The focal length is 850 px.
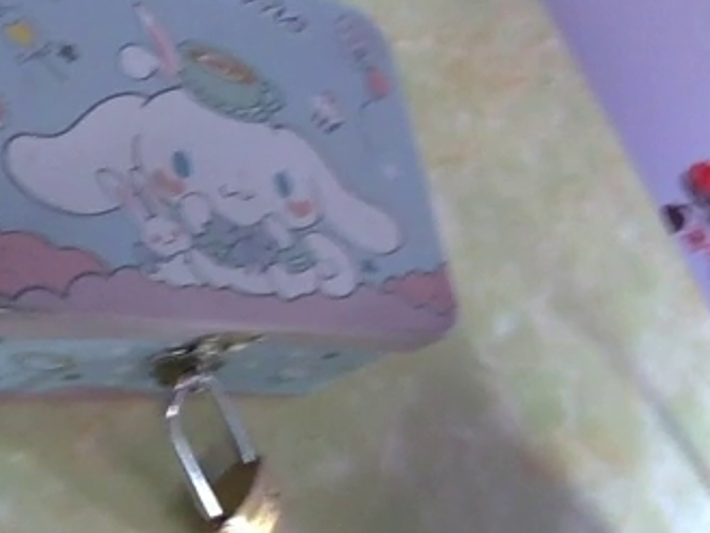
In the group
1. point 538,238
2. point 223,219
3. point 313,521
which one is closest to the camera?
point 223,219

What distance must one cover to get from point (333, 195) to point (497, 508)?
18.2 cm

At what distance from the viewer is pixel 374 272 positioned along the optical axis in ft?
0.863

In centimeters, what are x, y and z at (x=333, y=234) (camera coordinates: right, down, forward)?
(-0.7, -1.0, 25.8)

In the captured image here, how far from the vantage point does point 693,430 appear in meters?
0.530

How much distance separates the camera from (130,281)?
0.201 metres

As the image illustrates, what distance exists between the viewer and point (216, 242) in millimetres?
225

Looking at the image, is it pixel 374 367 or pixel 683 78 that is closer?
pixel 374 367

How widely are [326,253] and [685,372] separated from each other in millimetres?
383

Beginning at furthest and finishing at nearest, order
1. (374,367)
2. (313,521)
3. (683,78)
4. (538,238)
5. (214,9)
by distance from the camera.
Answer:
(683,78) > (538,238) > (374,367) > (313,521) > (214,9)

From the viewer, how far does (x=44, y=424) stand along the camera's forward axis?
0.251 m

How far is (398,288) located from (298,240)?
0.040 metres

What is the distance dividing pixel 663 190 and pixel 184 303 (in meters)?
0.575

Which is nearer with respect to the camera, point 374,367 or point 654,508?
point 374,367

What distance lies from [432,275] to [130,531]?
124 mm

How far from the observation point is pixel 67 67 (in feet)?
0.698

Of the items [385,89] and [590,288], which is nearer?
[385,89]

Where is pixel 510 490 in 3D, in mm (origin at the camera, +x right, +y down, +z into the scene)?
(70, 101, 385)

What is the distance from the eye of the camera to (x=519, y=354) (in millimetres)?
432

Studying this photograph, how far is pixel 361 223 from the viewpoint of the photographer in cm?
26.8

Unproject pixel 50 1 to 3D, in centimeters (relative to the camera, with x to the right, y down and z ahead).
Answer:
(-7.9, -6.9, 21.7)

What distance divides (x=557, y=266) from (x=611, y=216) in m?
0.102

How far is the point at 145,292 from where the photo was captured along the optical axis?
0.666 feet
